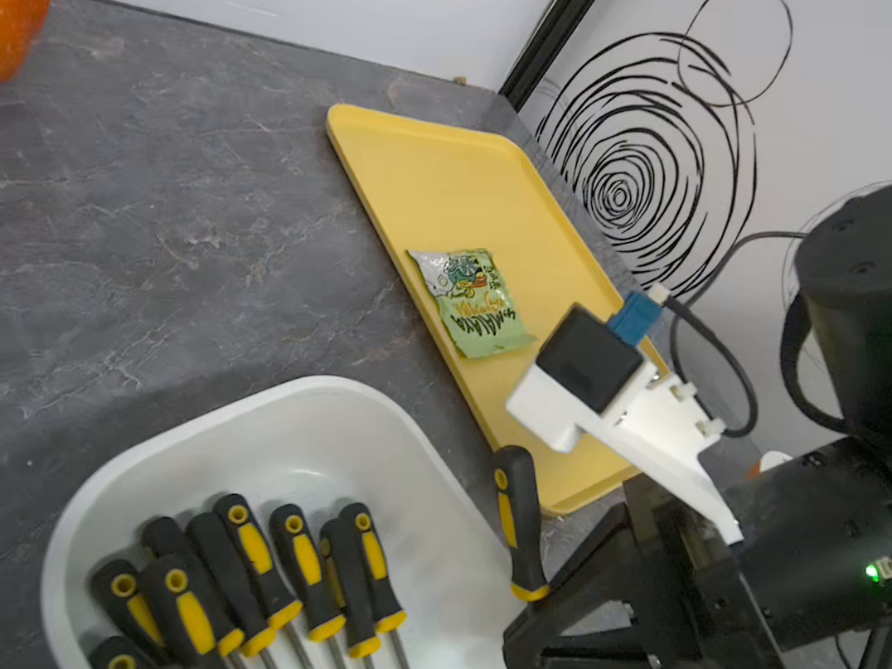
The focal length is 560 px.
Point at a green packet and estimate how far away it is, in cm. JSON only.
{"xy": [460, 275], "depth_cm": 46.0}
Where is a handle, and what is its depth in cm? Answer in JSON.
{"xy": [288, 527], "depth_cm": 26.5}
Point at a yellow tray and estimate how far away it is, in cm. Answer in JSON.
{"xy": [449, 186], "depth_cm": 53.8}
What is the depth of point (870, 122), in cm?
54.5
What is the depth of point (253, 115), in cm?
44.5
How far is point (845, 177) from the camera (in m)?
0.567
